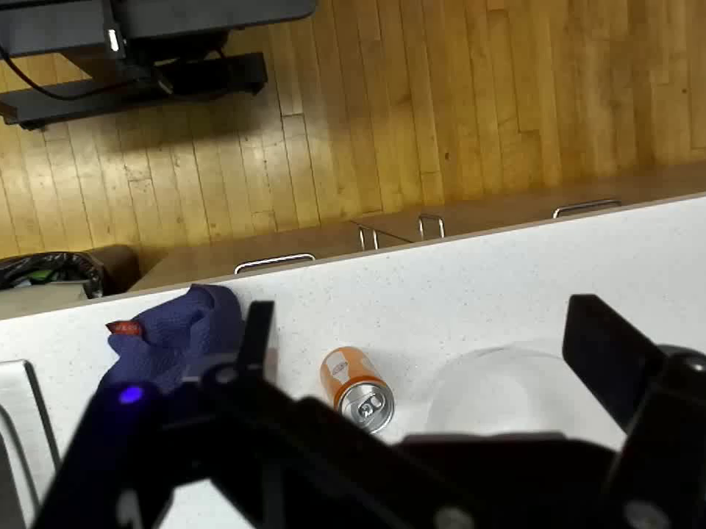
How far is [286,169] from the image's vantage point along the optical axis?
138.0 centimetres

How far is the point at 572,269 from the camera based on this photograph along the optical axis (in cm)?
63.7

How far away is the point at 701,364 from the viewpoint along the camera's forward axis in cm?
11.9

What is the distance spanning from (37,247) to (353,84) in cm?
89.0

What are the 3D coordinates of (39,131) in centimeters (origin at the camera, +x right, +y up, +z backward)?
(-75.7, 32.3, -125.8)

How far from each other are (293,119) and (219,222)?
12.77 inches

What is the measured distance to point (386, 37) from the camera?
1.39m

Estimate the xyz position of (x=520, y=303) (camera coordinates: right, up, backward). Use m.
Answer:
(0.190, -0.044, -0.629)

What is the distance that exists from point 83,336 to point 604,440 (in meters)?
0.59

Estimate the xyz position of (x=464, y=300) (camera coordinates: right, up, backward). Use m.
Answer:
(0.124, -0.040, -0.615)

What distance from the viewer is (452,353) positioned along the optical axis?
62.1 centimetres

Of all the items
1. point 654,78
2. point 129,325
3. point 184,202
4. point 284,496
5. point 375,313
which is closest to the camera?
point 284,496

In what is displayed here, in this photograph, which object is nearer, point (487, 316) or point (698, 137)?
point (487, 316)

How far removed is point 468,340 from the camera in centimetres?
62.3

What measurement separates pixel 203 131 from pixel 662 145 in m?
1.28

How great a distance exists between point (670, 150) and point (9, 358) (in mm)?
1705

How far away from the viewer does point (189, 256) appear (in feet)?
3.70

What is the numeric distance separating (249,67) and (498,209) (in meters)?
0.66

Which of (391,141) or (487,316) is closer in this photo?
(487,316)

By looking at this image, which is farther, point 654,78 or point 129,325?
point 654,78

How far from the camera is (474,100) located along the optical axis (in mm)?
1458

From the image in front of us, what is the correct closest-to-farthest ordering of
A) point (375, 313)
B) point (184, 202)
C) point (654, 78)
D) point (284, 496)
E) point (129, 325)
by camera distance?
1. point (284, 496)
2. point (129, 325)
3. point (375, 313)
4. point (184, 202)
5. point (654, 78)

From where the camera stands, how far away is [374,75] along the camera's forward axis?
139.5 cm
